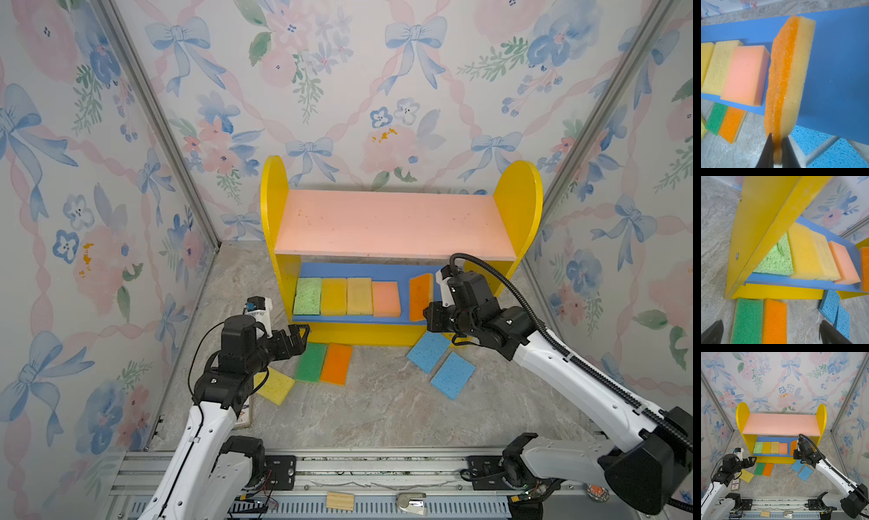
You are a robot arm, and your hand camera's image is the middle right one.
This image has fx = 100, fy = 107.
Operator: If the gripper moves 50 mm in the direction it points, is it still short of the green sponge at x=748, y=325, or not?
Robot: Yes
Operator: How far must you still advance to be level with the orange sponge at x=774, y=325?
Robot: 110 mm
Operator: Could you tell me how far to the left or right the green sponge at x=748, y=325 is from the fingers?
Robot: Left by 51 mm
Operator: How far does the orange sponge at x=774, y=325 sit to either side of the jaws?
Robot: Right by 11 mm
